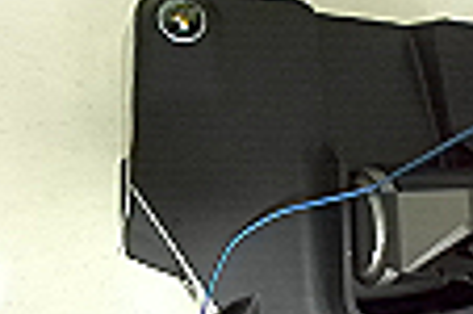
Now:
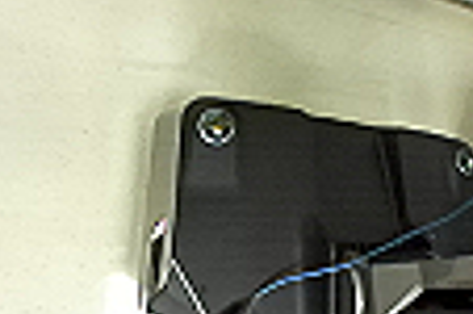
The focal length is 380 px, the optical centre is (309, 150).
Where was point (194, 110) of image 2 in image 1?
[153, 0]
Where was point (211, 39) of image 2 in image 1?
out of view
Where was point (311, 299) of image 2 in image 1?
[319, 231]
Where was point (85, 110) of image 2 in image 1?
[58, 37]
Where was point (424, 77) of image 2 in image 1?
out of view
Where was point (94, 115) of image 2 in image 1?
[69, 41]
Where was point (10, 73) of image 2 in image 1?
out of view
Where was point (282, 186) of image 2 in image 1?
[276, 92]
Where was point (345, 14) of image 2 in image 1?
out of view
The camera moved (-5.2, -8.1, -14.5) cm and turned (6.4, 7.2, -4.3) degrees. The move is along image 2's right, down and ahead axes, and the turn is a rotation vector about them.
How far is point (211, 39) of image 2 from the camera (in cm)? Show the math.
Match in image 1: out of view, so can't triangulate
Estimated depth ~ 91.6 cm
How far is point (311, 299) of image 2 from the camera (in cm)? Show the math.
Match in image 1: (319, 231)
Lens distortion: small
With the camera's turn undone = (319, 231) rotated by (-6.4, -7.2, 4.3) degrees = (263, 276)
Disparity in x = 263 - 311 = -48 px
Pixels from centre = 263 - 309 = -46 px
Depth = (focal length * move right - pixels from centre * move ahead) / disparity = (380 * (-5.2) - (-46) * (-14.5)) / (-48) = (-1976 - 667) / (-48) = -2643 / (-48) = 55.1 cm
